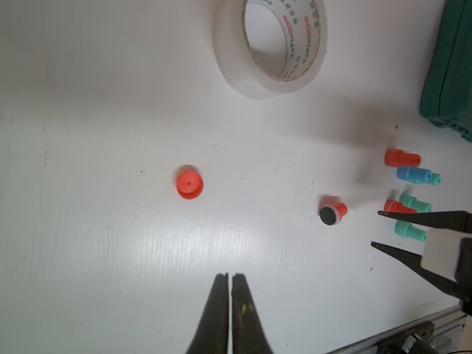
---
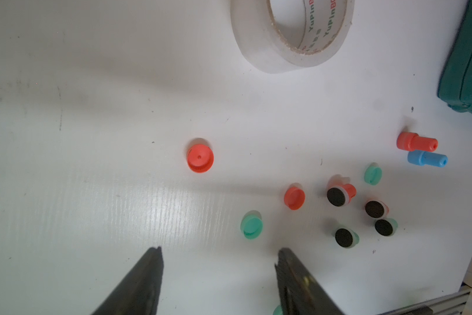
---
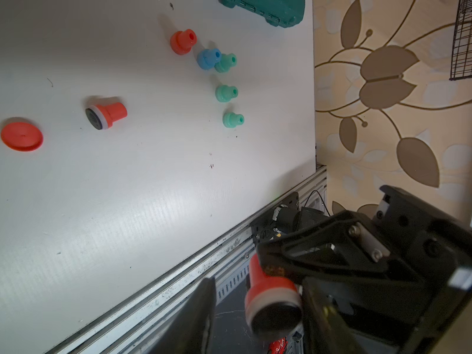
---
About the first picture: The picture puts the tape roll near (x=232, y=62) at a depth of 17.9 centimeters.
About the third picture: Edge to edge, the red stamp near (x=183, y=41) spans 4.0 centimeters.
